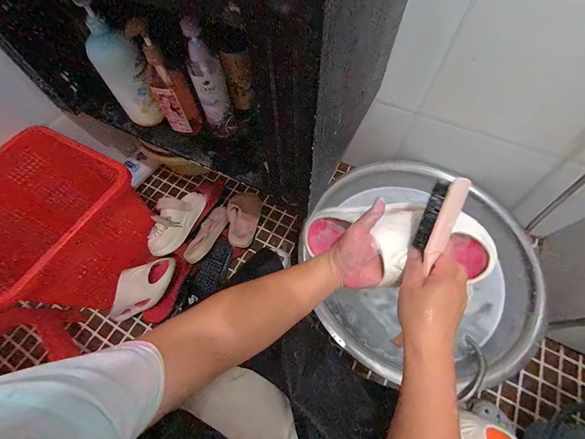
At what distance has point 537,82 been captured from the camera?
22.37 inches

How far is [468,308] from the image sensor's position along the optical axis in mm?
724

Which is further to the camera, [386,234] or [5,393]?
[386,234]

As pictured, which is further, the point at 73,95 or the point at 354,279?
the point at 73,95

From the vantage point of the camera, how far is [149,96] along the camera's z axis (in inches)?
22.54

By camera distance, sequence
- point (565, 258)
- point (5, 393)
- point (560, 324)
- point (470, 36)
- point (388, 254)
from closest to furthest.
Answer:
point (5, 393), point (388, 254), point (470, 36), point (560, 324), point (565, 258)

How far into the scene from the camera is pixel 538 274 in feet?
2.15

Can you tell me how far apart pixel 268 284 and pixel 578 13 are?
692 mm

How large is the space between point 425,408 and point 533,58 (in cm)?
67.5

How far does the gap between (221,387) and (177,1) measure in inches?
22.51

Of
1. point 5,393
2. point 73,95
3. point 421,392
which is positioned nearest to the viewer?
point 5,393

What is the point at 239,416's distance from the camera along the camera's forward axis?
323mm

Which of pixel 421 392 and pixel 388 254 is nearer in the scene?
pixel 421 392

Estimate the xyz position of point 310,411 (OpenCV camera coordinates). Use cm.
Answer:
(2.4, 26.0, 36.5)

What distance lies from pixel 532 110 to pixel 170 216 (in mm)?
941

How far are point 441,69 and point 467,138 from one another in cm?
21.3

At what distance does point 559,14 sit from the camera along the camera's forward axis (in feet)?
1.57

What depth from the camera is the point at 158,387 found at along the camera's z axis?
0.758ft

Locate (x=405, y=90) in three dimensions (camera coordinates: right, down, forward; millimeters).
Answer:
(285, -326, 680)

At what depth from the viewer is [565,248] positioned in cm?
74.2

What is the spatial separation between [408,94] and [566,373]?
0.82 meters

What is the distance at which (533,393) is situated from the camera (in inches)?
26.51

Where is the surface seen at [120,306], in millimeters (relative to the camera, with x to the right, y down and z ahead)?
(-425, 216, 651)
